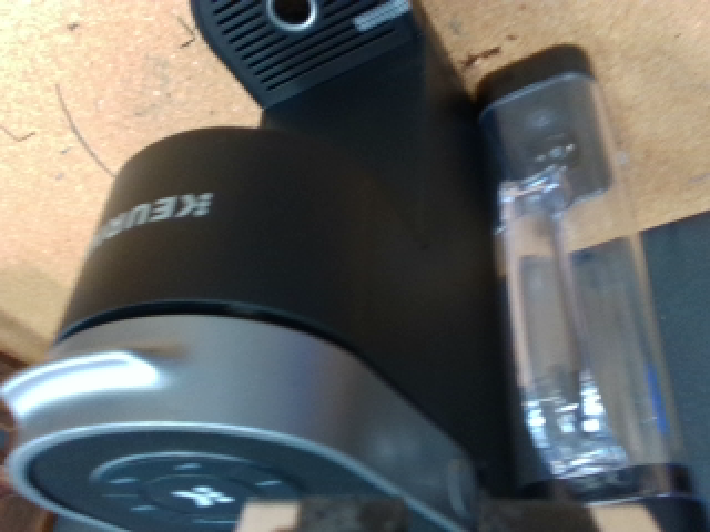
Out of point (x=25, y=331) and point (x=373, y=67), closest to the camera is point (x=373, y=67).
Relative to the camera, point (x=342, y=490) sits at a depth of 21.9 centimeters.
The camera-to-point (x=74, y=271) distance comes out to 65.3 centimeters.
